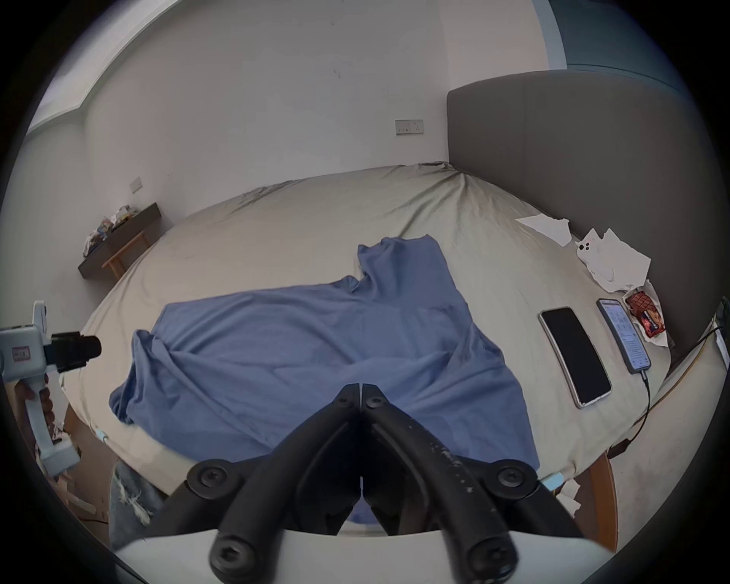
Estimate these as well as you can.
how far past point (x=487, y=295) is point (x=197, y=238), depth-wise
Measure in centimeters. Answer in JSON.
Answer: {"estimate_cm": 41.4}
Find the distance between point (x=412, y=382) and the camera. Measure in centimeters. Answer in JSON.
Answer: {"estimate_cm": 21.8}
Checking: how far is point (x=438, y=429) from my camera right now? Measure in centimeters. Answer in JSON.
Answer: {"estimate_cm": 17.6}
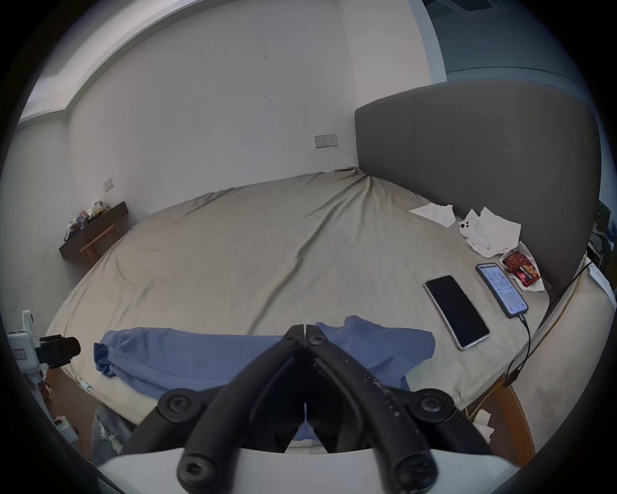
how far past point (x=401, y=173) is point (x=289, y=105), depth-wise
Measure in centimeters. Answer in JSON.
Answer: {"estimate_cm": 27.5}
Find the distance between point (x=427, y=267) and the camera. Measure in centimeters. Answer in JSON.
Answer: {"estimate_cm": 35.0}
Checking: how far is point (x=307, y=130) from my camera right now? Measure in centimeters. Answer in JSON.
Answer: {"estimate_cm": 121.1}
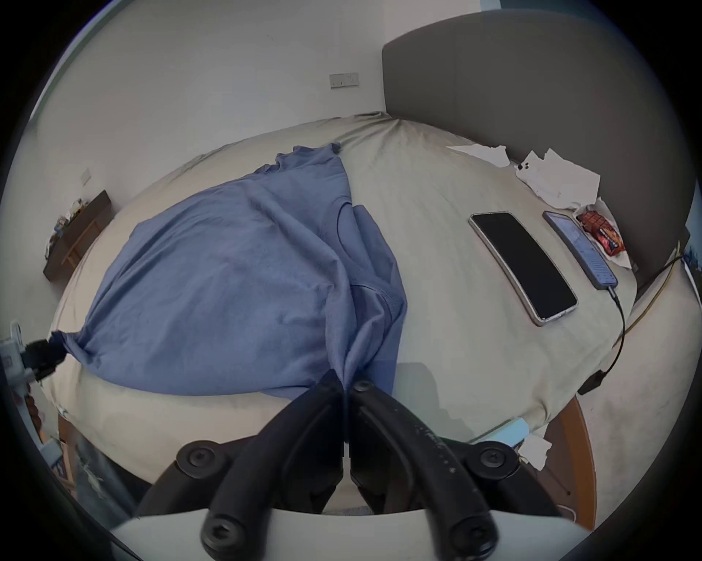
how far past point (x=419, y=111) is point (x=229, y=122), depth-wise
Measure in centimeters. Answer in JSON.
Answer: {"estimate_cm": 18.0}
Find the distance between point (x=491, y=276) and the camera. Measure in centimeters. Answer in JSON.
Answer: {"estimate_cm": 17.2}
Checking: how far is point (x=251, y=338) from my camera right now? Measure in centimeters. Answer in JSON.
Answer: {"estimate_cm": 14.9}
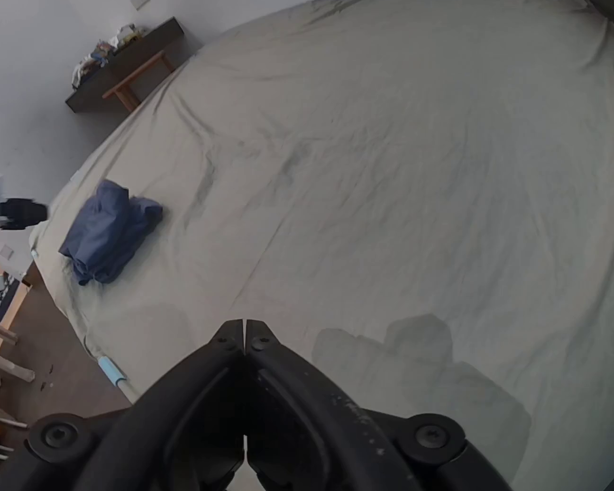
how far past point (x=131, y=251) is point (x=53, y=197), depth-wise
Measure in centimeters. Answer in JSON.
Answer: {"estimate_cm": 105.0}
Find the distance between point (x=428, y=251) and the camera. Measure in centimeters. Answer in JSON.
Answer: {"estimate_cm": 23.3}
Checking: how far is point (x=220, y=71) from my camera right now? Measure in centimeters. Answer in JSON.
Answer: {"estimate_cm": 70.0}
